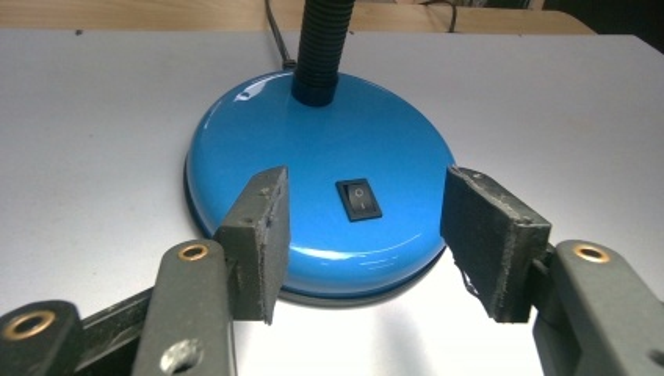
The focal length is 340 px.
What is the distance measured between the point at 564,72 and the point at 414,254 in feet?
0.996

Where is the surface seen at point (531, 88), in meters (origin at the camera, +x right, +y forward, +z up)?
(0.177, 0.300, 0.089)

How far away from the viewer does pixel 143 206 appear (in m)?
0.157

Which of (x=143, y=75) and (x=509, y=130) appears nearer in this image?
(x=143, y=75)

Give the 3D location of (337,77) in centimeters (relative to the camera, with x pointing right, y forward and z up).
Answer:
(0.3, 18.1, 5.9)

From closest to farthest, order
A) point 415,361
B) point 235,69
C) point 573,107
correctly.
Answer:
point 415,361 → point 235,69 → point 573,107

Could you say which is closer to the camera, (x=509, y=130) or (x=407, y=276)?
(x=407, y=276)

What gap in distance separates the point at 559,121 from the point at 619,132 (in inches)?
2.30

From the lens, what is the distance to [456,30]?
0.369 meters

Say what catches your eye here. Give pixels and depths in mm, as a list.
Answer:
- black rocker switch (357, 198): 149 mm

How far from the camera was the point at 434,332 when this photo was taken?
0.147 meters

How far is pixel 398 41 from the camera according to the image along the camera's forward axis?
301 mm

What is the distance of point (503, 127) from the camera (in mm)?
254

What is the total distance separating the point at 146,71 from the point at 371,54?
0.168 metres

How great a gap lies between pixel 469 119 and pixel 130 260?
230 mm

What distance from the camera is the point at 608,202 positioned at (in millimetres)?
225

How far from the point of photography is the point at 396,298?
6.03 inches

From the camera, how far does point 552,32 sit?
0.423 m
